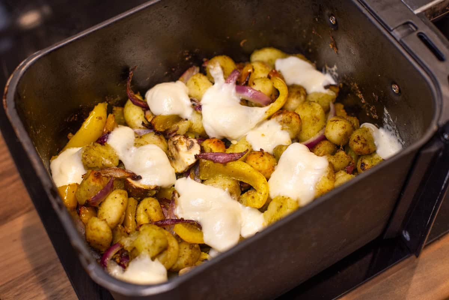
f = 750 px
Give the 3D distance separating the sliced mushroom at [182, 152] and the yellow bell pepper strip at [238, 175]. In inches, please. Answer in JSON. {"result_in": 1.7}
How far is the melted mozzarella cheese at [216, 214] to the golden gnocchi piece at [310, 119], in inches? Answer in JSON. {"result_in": 4.1}
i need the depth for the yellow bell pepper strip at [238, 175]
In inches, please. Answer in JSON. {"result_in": 20.0}
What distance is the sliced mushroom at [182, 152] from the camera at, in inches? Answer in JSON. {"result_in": 20.2}
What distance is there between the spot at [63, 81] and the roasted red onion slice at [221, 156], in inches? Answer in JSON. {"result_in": 4.8}
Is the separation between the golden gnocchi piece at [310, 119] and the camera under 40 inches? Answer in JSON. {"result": true}
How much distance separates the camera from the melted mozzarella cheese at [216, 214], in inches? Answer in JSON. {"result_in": 19.1}
